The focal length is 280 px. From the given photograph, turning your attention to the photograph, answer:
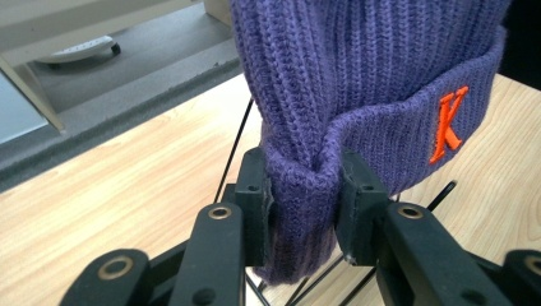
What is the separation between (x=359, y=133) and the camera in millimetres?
92

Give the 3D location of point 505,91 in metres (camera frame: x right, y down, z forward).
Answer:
(0.397, -0.105, 0.464)

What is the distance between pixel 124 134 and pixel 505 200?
20.50 inches

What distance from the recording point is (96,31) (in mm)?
1127

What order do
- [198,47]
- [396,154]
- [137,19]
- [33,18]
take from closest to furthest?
[396,154]
[33,18]
[137,19]
[198,47]

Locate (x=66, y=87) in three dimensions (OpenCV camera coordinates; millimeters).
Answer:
(-1067, -345, 1437)

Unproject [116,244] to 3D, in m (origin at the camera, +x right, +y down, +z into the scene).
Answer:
(-0.173, 0.102, 0.309)

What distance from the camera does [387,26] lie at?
0.287 feet

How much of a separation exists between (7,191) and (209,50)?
144.9cm

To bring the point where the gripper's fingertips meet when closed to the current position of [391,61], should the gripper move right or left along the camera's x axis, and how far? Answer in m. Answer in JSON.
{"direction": "right", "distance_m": 0.030}

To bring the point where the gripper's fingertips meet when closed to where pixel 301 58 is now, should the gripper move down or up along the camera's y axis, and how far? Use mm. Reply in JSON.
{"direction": "up", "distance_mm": 31}

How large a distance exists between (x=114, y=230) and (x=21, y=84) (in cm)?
111.6

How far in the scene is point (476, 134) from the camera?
403 millimetres

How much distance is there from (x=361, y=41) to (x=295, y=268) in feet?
0.260

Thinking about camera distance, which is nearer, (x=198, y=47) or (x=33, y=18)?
(x=33, y=18)

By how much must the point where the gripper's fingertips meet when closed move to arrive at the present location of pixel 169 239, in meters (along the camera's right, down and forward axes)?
(-0.125, 0.090, 0.199)

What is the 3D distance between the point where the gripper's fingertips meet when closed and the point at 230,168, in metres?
0.267

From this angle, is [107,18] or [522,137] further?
[107,18]

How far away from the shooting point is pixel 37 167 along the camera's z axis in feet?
3.787

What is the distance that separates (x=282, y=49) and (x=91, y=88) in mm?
1680

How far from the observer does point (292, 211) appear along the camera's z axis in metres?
0.078

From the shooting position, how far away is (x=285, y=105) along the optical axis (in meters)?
0.072

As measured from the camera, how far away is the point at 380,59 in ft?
0.296

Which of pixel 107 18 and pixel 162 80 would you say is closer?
pixel 107 18

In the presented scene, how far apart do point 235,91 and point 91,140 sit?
1.049 m

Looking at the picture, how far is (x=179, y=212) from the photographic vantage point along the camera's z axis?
33.4 centimetres

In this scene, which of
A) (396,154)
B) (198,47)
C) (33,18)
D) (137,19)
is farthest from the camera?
(198,47)
